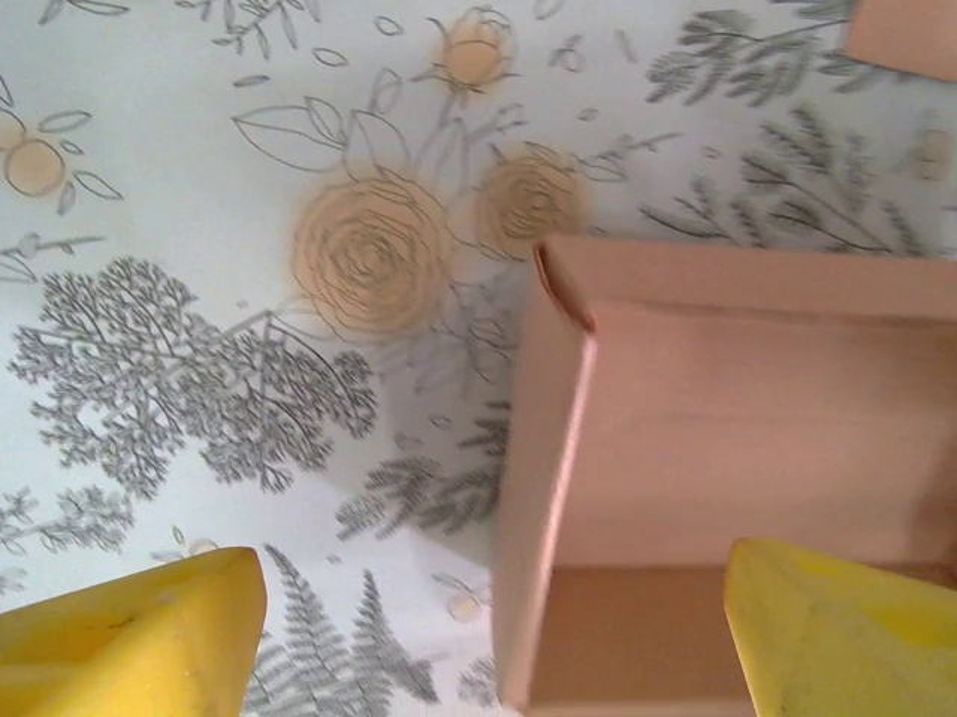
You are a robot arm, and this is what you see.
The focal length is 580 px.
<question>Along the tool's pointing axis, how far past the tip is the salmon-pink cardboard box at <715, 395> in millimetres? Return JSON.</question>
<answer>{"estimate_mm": 69}</answer>
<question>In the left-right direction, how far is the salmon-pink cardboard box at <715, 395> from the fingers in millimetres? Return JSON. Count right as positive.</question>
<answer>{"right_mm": 61}</answer>
